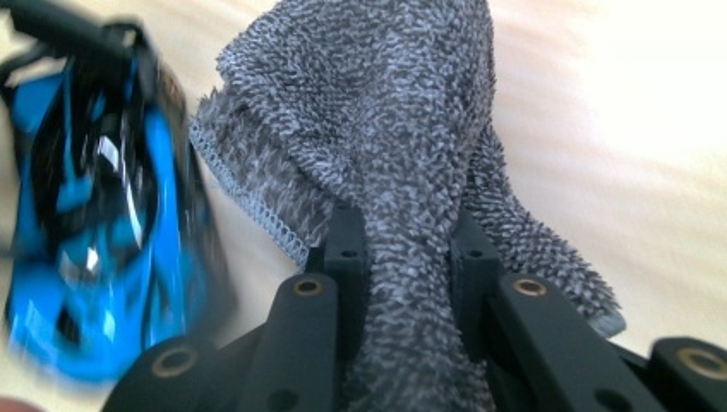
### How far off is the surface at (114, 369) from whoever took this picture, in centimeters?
Approx. 11.7 centimeters

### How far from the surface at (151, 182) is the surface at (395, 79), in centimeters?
Approx. 10.0 centimeters

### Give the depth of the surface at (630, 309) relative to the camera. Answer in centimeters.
Approx. 12.5 centimeters

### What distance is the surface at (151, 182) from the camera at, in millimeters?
Approx. 136 millimeters

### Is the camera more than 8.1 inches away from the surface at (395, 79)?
No

